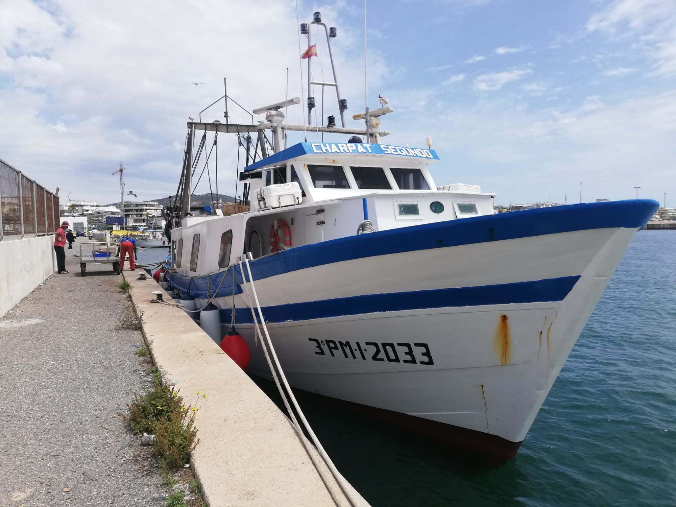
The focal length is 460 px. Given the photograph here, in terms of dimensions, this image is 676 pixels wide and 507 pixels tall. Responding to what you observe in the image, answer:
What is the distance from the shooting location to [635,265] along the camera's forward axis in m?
36.2

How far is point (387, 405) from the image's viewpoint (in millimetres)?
6145

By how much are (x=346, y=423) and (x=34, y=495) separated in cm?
450

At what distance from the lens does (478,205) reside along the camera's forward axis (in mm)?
7523

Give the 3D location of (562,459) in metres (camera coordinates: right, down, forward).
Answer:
(3.09, 2.84, 6.39)

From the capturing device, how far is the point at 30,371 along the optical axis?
559 centimetres

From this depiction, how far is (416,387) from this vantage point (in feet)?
18.7

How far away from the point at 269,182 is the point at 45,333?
446 cm

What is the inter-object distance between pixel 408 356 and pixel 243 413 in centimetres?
215

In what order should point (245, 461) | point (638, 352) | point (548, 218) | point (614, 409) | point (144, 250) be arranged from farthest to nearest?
point (144, 250) > point (638, 352) > point (614, 409) > point (548, 218) > point (245, 461)

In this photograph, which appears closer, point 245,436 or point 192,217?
point 245,436

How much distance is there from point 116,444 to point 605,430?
7.05 m

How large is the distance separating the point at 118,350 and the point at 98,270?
500 inches

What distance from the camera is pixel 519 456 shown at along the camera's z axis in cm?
642

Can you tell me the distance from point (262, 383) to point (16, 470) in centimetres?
526

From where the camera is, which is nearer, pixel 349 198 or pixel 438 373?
pixel 438 373

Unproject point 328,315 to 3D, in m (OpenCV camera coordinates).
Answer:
(-0.13, 0.80, 6.00)

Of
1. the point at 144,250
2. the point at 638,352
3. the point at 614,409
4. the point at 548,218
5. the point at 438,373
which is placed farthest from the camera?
the point at 144,250

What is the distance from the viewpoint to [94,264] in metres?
20.5

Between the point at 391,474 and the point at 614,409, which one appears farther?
the point at 614,409

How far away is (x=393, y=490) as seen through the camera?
550cm

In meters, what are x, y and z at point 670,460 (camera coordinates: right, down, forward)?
(4.56, 2.84, 6.38)

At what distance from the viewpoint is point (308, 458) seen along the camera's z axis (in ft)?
11.3
